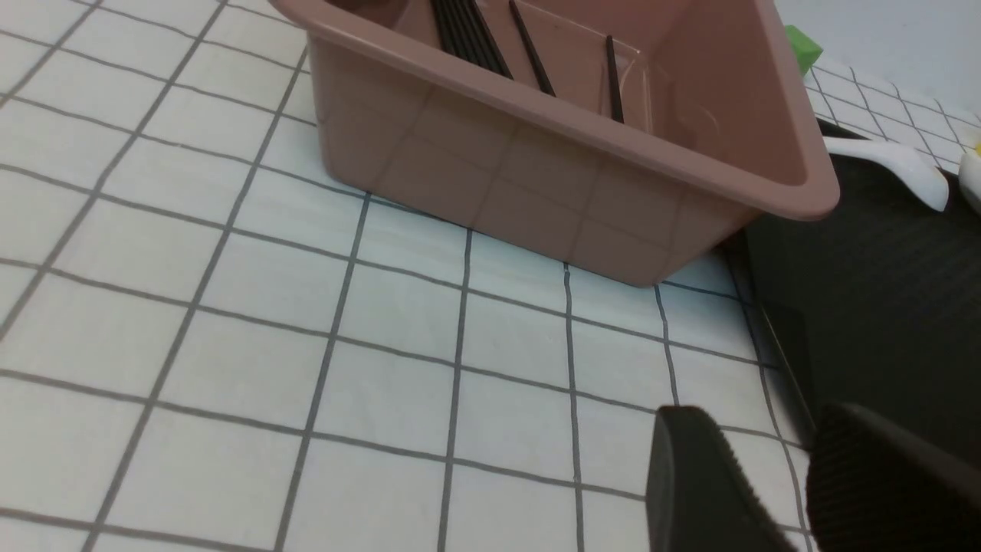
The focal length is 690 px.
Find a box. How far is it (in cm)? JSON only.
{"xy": [537, 176], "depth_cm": 26.0}
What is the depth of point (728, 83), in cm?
34.3
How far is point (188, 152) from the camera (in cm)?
28.2
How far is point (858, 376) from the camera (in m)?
0.33
